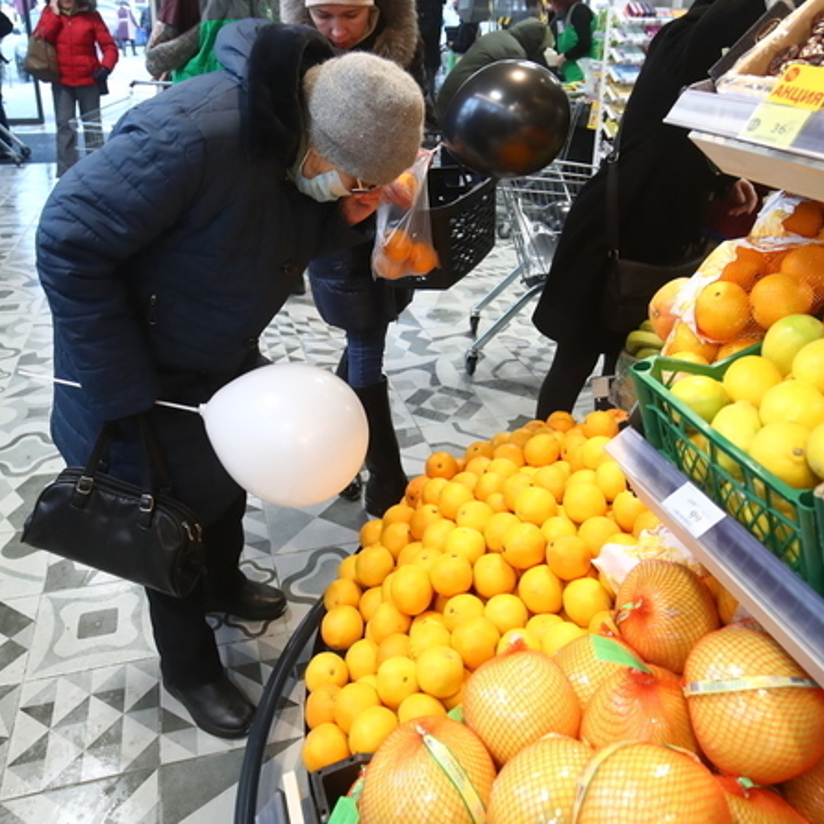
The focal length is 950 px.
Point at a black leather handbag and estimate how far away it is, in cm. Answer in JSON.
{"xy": [630, 273], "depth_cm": 229.4}
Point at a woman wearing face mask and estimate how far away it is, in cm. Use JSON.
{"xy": [347, 276], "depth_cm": 238.2}
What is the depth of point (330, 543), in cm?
259.7
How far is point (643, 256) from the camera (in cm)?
233.1
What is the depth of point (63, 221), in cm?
149.1
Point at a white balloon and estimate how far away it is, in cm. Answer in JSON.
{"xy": [287, 434], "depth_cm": 147.6}
